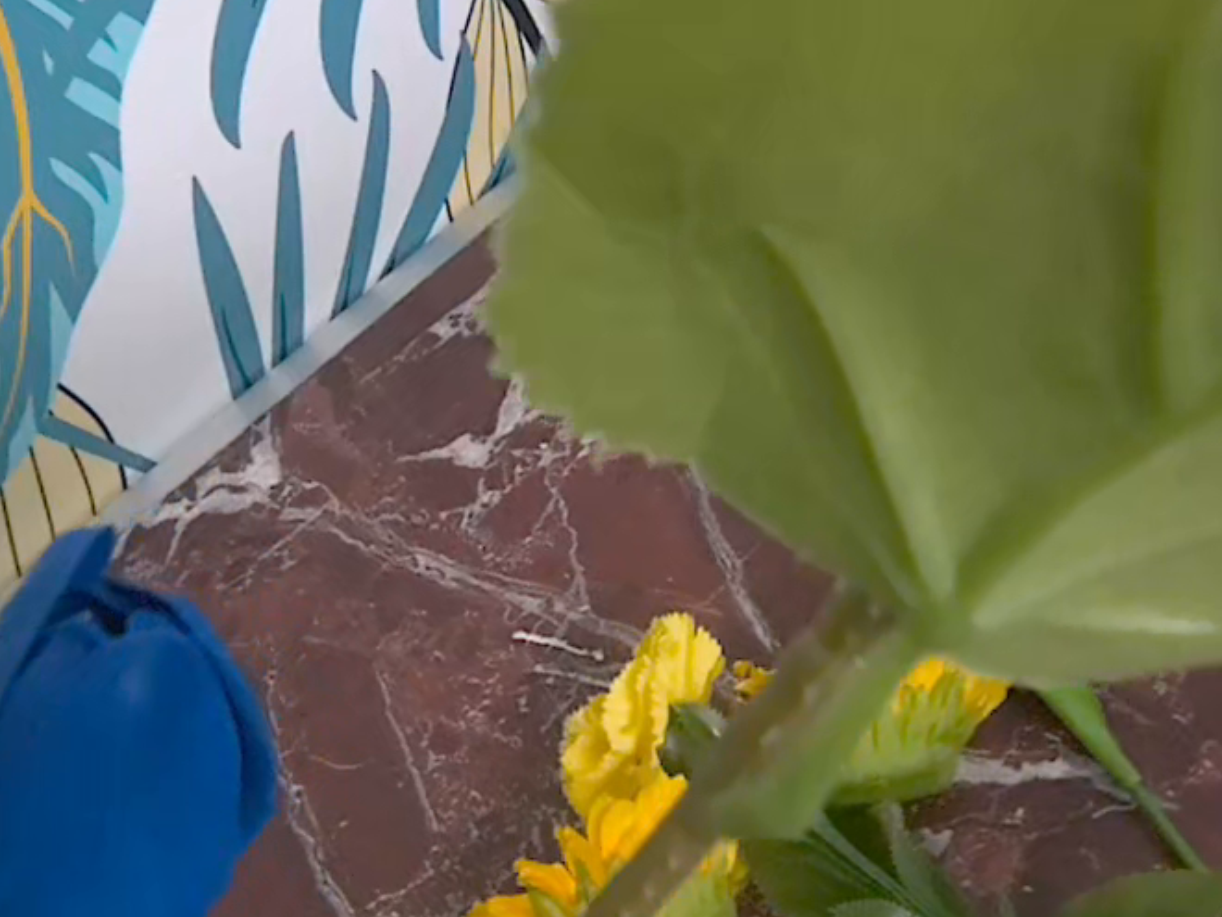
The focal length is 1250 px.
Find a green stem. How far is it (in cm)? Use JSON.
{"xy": [1093, 725], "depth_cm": 42.8}
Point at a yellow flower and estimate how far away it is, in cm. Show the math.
Location: (611, 756)
Endpoints: (570, 801), (711, 636)
Apparent span = √((711 − 570)² + (801 − 636)²) = 217 px
Real span ≈ 6.8 cm
Distance = focal length × real span / apparent span = 1250 × 6.8 / 217 = 39.2 cm
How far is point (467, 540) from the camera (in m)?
0.53
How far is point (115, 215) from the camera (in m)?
0.55
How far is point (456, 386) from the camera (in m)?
0.59
